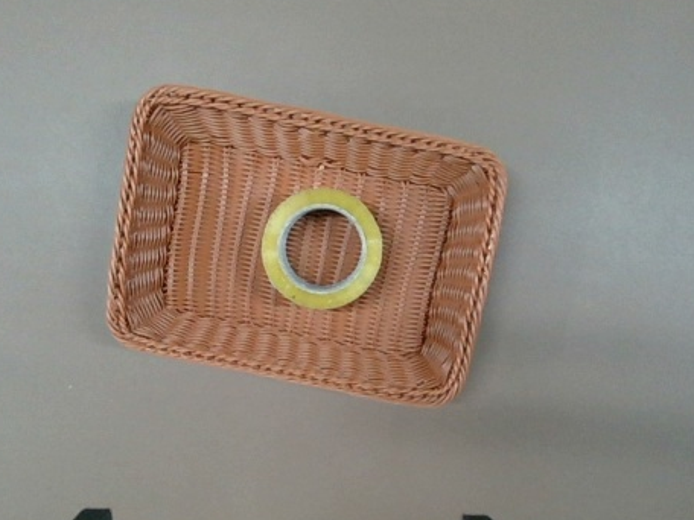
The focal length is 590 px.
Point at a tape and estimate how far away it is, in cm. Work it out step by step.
Pixel: (305, 294)
Edges: (321, 187), (321, 307)
Span in pixels = 307 − 187 = 120 px
Physical span ≈ 11.1 cm
Distance from the camera = focal length × physical span / span in pixels = 590 × 11.1 / 120 = 54.6 cm
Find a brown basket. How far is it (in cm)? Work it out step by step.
Pixel: (216, 158)
Edges: (119, 208), (486, 283)
Span in pixels = √((486 − 119)² + (283 − 208)²) = 375 px
Physical span ≈ 34.2 cm
Distance from the camera = focal length × physical span / span in pixels = 590 × 34.2 / 375 = 53.8 cm
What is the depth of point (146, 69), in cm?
57.8
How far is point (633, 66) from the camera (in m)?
0.57
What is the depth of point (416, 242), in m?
0.59
